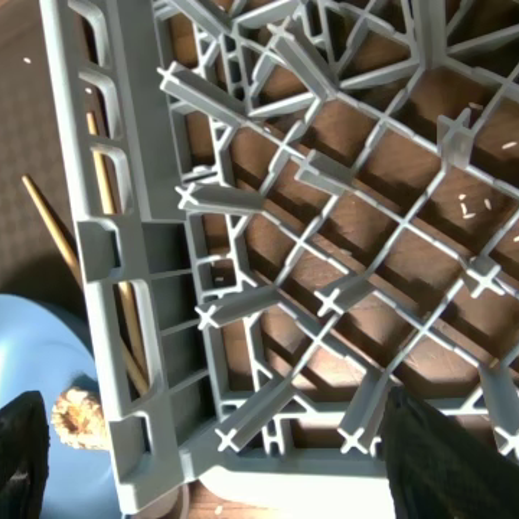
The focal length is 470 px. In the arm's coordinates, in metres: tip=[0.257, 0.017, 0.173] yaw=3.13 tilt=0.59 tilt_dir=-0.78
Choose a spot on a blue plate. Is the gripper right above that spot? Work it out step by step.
Blue plate: at (7, 351)
Where the gripper would land: (363, 311)
Gap right in the picture ≈ -0.268 m
Gap up in the picture ≈ -0.049 m
Picture right, in the arm's axes = (cos(yaw), sin(yaw)) = (cos(3.13), sin(3.13)) = (-1.000, 0.012)
Picture up, in the arm's axes = (-sin(yaw), cos(yaw)) = (-0.012, -1.000)
Move = gap right * picture right + gap up * picture up = -0.268 * (-1.000, 0.012) + (-0.049) * (-0.012, -1.000) = (0.269, 0.046) m
Goal = tip + move = (0.257, 0.017) + (0.269, 0.046) = (0.526, 0.063) m
Distance to move = sqrt(0.269^2 + 0.046^2) = 0.273 m
Lined up (within 0.02 m)? 0.273 >= 0.02, so no
